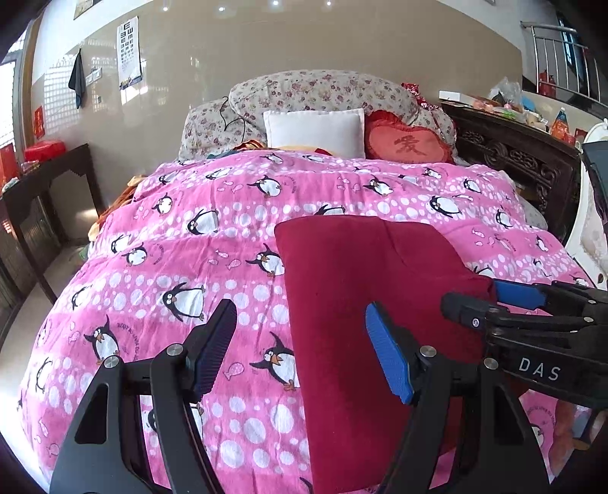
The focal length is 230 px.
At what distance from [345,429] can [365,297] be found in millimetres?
102

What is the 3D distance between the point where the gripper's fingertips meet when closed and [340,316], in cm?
4.7

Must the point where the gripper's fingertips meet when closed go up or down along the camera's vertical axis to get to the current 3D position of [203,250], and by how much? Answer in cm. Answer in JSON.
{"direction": "up", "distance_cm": 3.0}

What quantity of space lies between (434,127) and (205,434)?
4.253ft

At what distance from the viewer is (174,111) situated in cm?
103.3

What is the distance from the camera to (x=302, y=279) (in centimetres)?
20.0

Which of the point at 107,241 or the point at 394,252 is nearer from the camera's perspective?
the point at 394,252

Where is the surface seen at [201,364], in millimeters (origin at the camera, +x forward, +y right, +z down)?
(67, -34, 40)

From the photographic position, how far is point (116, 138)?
1048 mm

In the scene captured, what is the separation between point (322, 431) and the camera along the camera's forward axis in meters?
0.109

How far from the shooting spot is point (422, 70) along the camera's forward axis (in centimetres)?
100.4

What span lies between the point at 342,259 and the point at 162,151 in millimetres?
1423

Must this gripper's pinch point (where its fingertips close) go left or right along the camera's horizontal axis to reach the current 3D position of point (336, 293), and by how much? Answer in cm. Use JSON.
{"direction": "right", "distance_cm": 2.8}

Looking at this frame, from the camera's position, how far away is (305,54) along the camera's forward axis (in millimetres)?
939

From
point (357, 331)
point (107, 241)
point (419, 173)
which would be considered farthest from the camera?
point (419, 173)

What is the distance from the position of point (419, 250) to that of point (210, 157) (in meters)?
0.801

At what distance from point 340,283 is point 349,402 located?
3.76 inches

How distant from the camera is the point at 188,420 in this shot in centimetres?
4.3

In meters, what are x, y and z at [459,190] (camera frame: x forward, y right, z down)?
(0.423, 0.355, -0.125)

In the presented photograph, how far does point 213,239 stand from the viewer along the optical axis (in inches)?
12.15

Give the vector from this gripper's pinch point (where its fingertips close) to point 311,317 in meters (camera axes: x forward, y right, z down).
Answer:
(0.040, 0.008, 0.018)

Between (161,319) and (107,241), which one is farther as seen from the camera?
(107,241)

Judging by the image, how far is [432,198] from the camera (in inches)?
13.09

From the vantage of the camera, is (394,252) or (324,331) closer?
(324,331)

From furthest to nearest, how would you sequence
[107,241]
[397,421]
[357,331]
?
[107,241] → [357,331] → [397,421]

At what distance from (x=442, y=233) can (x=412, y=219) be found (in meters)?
0.053

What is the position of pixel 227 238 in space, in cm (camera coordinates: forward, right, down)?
(31.3, -10.2, -1.3)
